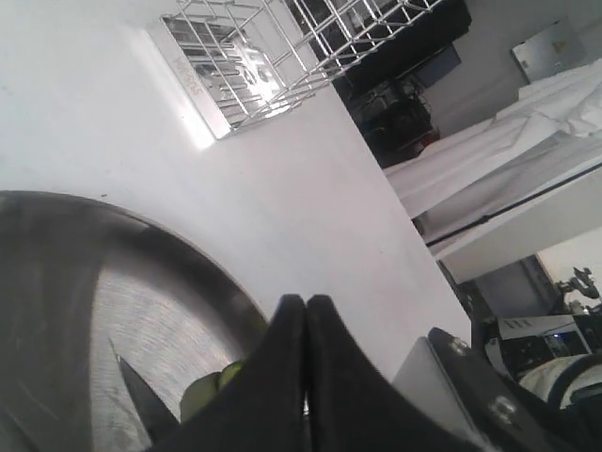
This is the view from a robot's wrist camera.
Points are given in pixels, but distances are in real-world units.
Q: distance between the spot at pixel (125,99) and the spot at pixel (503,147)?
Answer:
The spot at pixel (125,99) and the spot at pixel (503,147) sit about 2.00 m from each other.
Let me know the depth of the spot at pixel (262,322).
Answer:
The distance between the lens and the spot at pixel (262,322) is 0.27 m.
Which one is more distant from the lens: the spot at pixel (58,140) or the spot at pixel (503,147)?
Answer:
Comparing the spot at pixel (503,147) and the spot at pixel (58,140), the more distant object is the spot at pixel (503,147).
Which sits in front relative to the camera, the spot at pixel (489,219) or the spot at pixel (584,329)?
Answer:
Of the two, the spot at pixel (489,219) and the spot at pixel (584,329), the one nearest the camera is the spot at pixel (489,219).
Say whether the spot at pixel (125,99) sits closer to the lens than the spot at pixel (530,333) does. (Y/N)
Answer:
Y
